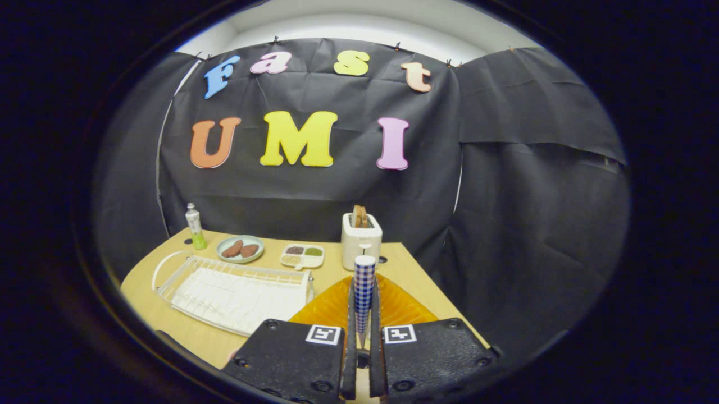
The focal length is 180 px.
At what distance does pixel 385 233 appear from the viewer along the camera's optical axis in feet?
2.981

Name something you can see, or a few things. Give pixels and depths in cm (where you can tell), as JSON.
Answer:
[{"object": "bottle", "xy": [195, 226]}, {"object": "white toaster", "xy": [361, 241], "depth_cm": 54.2}, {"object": "wooden bench", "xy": [168, 325]}, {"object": "green dish", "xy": [240, 248], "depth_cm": 54.9}, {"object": "white wire dish rack", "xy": [236, 294]}, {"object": "spoon", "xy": [364, 292]}]

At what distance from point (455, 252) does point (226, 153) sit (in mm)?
1343

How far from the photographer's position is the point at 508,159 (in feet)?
1.901

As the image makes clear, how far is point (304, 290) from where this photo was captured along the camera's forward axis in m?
0.336

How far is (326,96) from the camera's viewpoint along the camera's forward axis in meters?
0.695

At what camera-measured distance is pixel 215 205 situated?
68.1 cm

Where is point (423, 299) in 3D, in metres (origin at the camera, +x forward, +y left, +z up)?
(0.414, -0.162, -0.293)

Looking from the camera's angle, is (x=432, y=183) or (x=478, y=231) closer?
(x=478, y=231)

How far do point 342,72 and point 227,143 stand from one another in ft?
2.329

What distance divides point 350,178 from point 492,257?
795 millimetres

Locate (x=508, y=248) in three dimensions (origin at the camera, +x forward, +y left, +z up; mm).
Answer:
(576, -620, -210)

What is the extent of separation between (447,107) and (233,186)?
1254mm

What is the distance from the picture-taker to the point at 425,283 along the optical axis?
1.619 ft

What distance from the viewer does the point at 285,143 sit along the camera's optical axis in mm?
714

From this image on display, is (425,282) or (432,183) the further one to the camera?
(432,183)

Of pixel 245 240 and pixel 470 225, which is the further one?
pixel 470 225

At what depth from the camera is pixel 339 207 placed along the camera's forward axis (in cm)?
83.2
